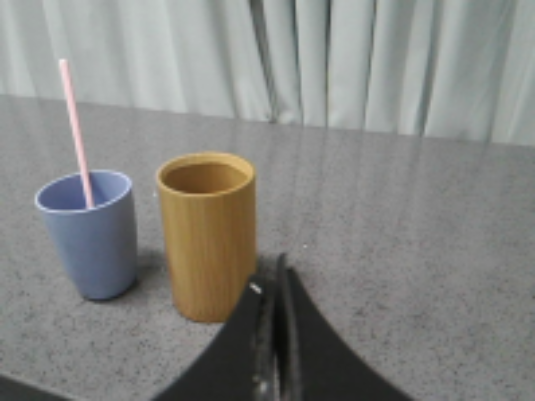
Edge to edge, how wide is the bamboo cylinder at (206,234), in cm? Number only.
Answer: 7.7
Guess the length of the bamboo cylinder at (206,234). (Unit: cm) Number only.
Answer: 15.1
